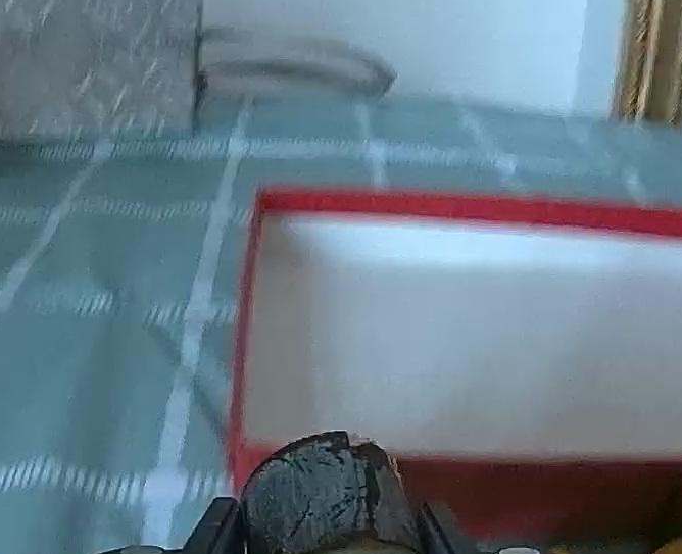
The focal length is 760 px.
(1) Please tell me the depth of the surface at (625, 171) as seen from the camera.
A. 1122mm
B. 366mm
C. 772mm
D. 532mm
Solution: D
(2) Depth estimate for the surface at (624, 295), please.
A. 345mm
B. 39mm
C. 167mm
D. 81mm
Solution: A
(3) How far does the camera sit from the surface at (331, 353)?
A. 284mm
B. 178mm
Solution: A
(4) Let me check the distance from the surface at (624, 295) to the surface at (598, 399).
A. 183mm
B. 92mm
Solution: B
